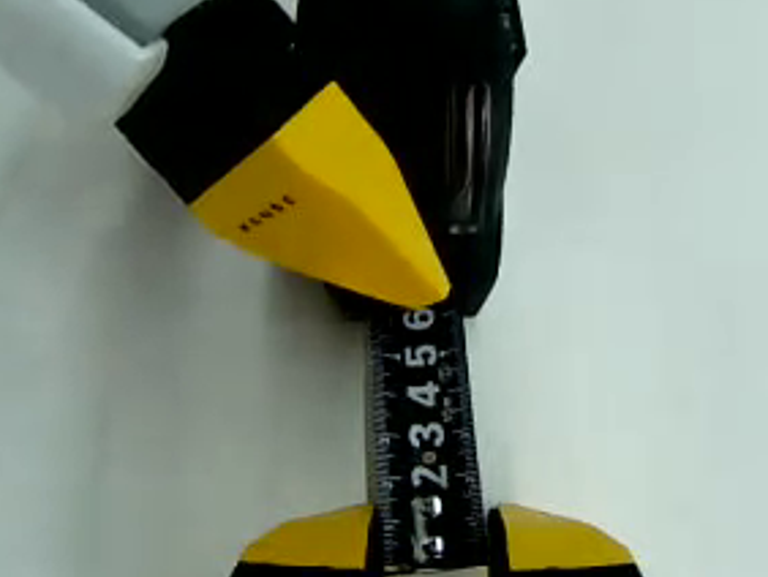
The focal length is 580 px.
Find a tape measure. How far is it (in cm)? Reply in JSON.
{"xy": [428, 504], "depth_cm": 11.1}
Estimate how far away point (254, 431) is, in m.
0.137
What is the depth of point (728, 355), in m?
0.147
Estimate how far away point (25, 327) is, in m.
0.150
